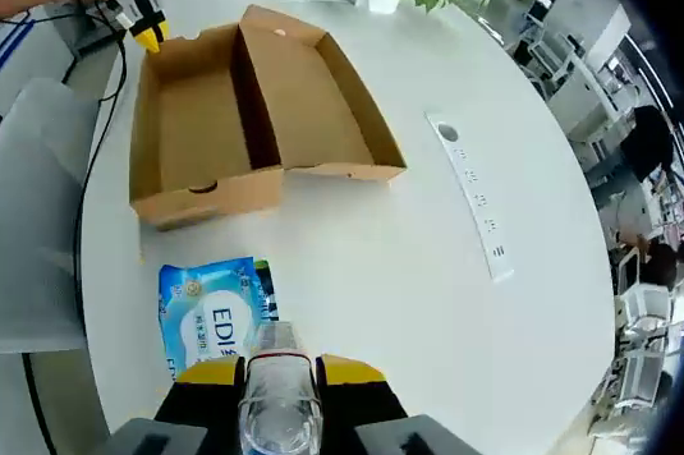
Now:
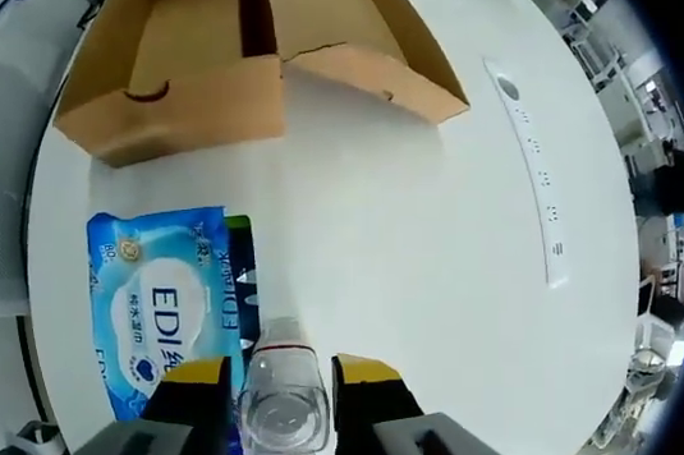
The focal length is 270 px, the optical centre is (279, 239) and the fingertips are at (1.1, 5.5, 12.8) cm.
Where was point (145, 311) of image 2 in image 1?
[208, 325]
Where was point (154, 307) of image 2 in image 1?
[214, 322]
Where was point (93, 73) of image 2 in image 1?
[143, 164]
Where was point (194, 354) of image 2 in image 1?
[244, 349]
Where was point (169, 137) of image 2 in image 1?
[210, 212]
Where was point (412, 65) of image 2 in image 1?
[367, 142]
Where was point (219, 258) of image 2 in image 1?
[256, 287]
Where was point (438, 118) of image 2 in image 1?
[388, 177]
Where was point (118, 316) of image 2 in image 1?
[186, 332]
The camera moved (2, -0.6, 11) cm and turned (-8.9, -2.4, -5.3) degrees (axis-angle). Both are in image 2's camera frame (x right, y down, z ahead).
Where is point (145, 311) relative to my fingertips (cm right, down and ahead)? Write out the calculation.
Match in image 1: (208, 325)
Lens distortion: too large to triangulate
Depth by eye ≈ 15.3 cm
Right of the camera ≈ -8.6 cm
Down from the camera ≈ 4.6 cm
From the fingertips = (right, down, depth) - fingertips = (-8.6, 4.6, 15.3) - (1.1, 5.5, 12.8) = (-9.7, -0.9, 2.5) cm
Would the fingertips close on that exact spot? no
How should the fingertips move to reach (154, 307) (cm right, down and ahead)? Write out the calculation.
Match in image 1: (214, 322)
Lens distortion: too large to triangulate
Depth by eye ≈ 15.3 cm
Right of the camera ≈ -7.9 cm
Down from the camera ≈ 4.3 cm
From the fingertips = (right, down, depth) - fingertips = (-7.9, 4.3, 15.3) - (1.1, 5.5, 12.8) = (-9.0, -1.2, 2.5) cm
Would the fingertips close on that exact spot? no
